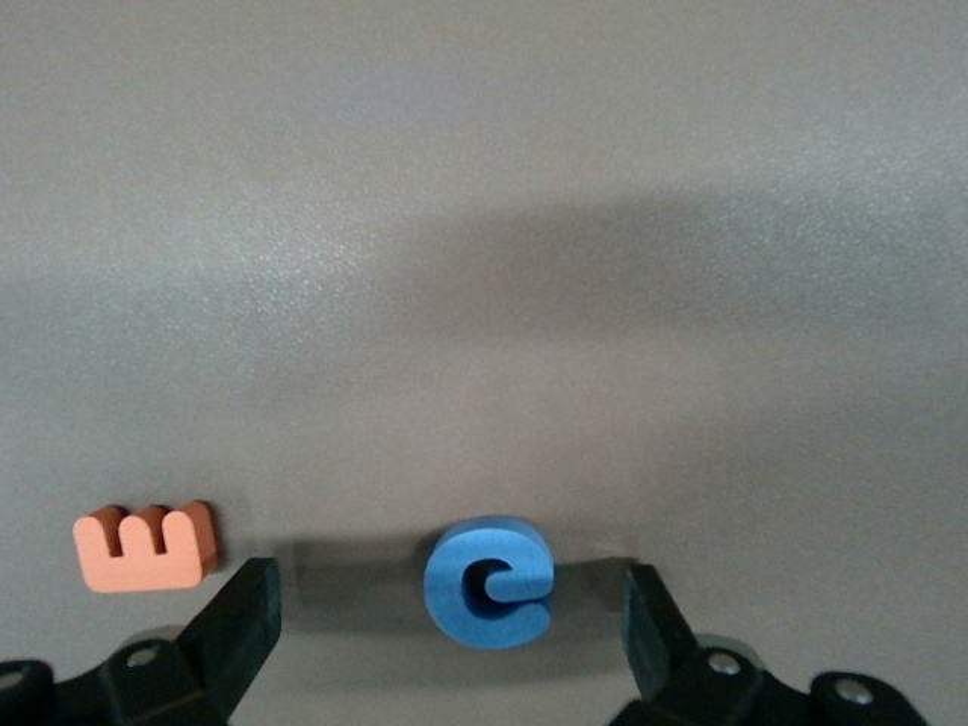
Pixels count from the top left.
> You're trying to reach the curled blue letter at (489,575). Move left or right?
right
